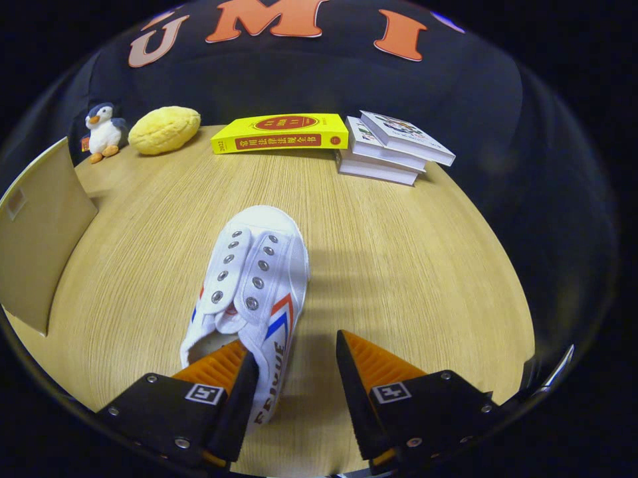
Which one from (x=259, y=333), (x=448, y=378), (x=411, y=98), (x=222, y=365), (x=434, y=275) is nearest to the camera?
(x=448, y=378)

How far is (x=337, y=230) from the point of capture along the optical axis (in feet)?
0.904

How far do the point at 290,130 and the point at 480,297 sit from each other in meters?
0.443

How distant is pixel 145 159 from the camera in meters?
0.341

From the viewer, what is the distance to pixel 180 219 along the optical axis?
24.6 centimetres

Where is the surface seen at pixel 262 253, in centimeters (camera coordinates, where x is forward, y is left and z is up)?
(15.8, 4.2, -1.3)

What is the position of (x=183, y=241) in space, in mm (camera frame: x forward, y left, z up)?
(224, 161, -3)

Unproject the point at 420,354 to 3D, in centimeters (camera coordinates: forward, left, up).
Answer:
(17.8, -10.9, -13.5)

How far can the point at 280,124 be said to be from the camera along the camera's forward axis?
1.264ft

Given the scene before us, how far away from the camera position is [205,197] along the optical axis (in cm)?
28.0

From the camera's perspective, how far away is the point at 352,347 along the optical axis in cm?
11.7

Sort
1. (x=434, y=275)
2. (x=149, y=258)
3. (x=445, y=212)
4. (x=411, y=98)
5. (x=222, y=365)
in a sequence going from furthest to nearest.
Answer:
1. (x=411, y=98)
2. (x=445, y=212)
3. (x=434, y=275)
4. (x=149, y=258)
5. (x=222, y=365)

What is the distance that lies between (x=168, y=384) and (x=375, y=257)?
0.802 ft

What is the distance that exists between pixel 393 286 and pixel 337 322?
83mm

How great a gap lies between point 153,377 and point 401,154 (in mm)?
456

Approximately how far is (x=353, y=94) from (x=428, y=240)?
0.532 meters

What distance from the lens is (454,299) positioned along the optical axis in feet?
0.761

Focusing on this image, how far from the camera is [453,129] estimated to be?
21.43 inches

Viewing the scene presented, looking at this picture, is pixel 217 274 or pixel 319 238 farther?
pixel 319 238

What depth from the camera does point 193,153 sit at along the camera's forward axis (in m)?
0.367

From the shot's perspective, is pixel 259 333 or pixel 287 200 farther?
pixel 287 200

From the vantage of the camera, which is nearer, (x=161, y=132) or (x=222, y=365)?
(x=222, y=365)

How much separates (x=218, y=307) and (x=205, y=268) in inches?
4.26
